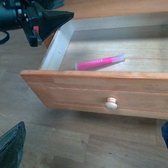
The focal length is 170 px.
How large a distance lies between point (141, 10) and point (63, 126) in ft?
1.711

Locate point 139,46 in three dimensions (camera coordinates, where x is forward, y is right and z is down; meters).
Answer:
(0.462, 0.151, -0.103)

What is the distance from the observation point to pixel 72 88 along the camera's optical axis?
0.340 metres

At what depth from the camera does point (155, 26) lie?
1.628 ft

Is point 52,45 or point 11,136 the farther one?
point 52,45

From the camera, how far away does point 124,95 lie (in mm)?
320

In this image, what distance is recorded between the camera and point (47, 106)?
1.462 feet

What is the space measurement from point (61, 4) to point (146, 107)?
266 mm

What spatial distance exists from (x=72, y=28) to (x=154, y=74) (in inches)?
14.48

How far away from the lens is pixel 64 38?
1.639 ft

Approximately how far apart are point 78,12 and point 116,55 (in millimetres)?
151

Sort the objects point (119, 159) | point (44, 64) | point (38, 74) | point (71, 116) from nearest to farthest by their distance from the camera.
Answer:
point (38, 74) < point (44, 64) < point (119, 159) < point (71, 116)

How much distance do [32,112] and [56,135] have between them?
0.175 m

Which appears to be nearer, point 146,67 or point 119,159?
point 146,67

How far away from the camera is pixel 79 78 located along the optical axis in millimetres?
305

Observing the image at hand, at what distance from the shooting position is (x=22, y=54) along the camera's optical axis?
106.3cm

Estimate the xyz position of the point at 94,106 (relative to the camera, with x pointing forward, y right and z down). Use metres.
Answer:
(0.384, 0.025, 0.051)

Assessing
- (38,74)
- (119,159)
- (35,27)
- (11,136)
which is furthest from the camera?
(119,159)

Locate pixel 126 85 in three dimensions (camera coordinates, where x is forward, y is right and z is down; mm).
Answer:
(293, 73, 2)

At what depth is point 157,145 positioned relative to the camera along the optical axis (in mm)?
581

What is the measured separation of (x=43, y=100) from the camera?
41.6 centimetres

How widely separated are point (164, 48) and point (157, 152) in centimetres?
35.1
